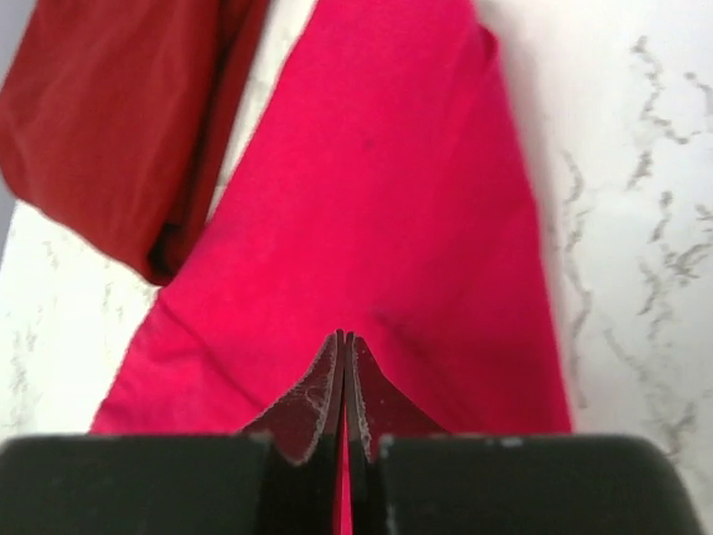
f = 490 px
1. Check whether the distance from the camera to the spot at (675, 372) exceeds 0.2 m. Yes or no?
No
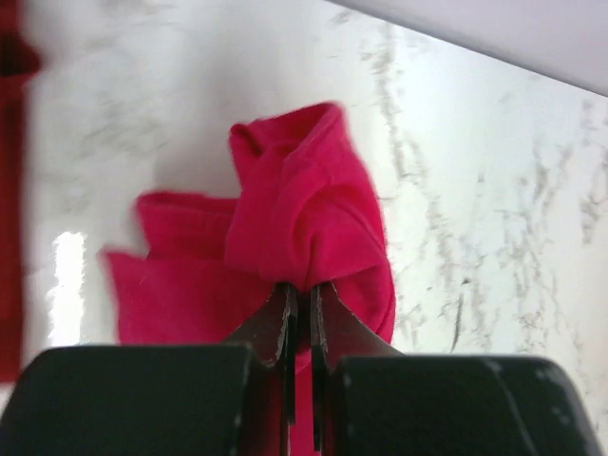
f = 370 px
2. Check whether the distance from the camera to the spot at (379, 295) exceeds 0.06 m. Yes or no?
Yes
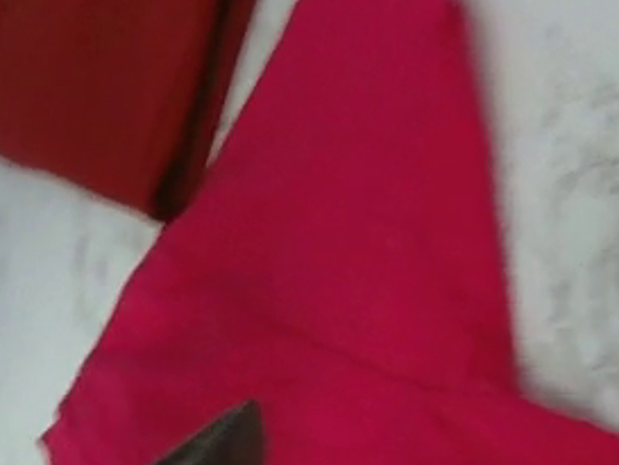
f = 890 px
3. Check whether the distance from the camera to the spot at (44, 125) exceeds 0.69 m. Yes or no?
No
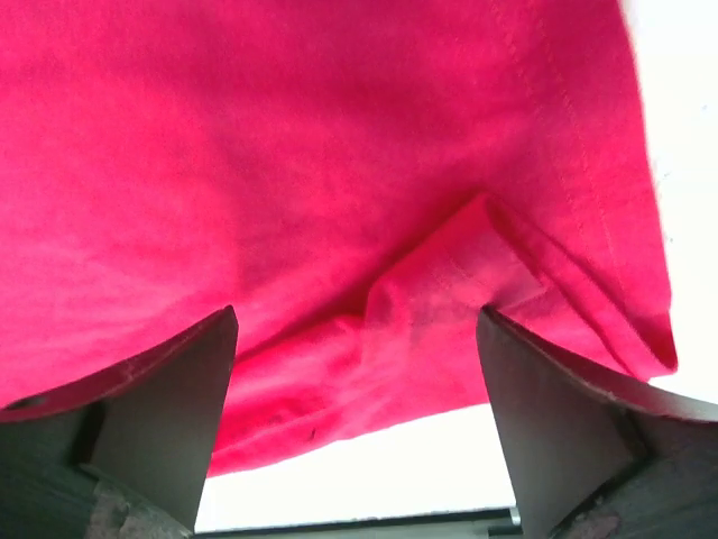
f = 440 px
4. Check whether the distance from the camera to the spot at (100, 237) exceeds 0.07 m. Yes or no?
Yes
